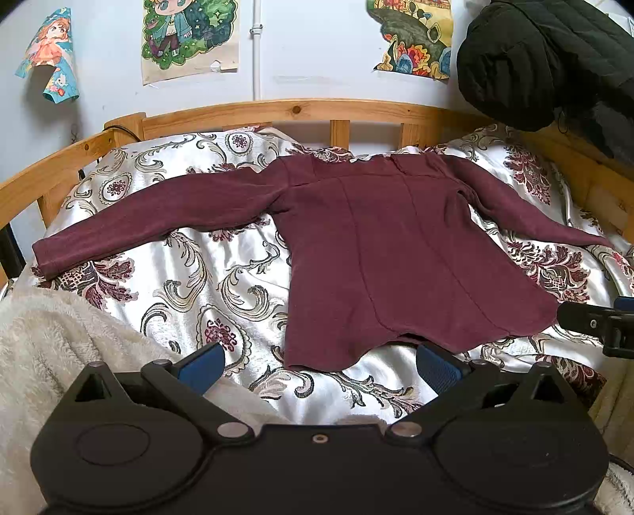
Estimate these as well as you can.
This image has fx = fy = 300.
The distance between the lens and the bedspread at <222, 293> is 35.6 centimeters.
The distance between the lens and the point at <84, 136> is 58.2 centimeters.
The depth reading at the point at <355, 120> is 66.8 centimeters.
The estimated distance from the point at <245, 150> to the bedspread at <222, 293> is 36.9 centimeters.
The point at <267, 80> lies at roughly 63.4 centimeters from the camera.
